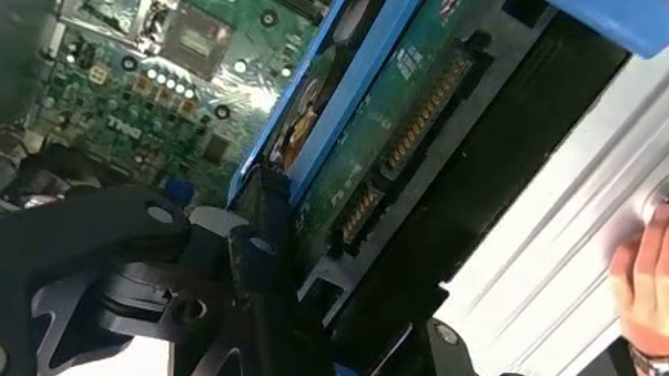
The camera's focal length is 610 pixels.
> Is the processor chip at (198, 39) small enough across to fit a 7.4 cm opening? (yes/no)
Yes.
> depth from camera for the processor chip at (198, 39)
[cm]
Around 42.4 cm.
